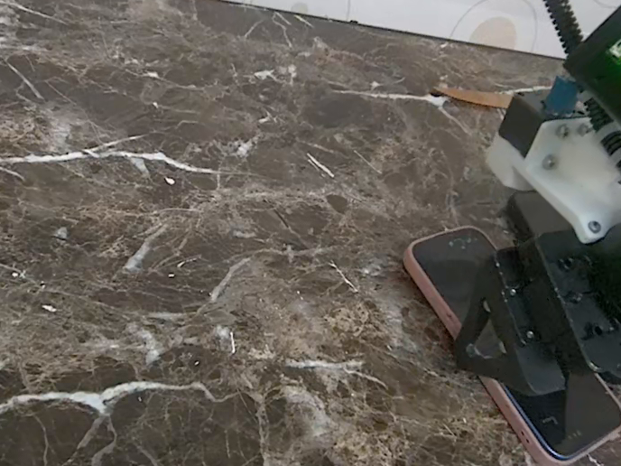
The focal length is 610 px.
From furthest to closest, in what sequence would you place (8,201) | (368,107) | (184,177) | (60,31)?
(368,107)
(60,31)
(184,177)
(8,201)

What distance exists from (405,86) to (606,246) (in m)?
0.29

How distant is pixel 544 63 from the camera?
2.224 feet

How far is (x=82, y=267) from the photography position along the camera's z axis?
336 millimetres

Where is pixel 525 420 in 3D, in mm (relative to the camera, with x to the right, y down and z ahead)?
(116, 98, 362)

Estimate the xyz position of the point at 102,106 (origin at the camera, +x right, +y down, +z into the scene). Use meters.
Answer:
(-0.152, -0.085, 0.419)

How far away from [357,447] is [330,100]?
0.28 metres

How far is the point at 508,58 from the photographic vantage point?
65.9 cm

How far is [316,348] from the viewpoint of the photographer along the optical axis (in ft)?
1.18

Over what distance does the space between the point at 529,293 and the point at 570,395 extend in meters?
0.08

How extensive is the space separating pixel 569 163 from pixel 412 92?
0.790 feet

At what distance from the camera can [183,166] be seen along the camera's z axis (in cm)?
41.3

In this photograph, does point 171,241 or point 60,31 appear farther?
point 60,31

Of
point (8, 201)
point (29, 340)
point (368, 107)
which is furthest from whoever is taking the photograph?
point (368, 107)

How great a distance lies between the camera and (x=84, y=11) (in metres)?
0.48

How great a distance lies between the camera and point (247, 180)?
426mm

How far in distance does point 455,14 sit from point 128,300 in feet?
1.62

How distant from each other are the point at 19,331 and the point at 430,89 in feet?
1.35

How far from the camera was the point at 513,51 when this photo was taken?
66.9 centimetres

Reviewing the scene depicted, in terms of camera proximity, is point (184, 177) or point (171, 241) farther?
point (184, 177)

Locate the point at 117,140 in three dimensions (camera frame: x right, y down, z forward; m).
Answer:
(-0.136, -0.060, 0.405)

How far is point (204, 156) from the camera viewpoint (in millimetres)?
424
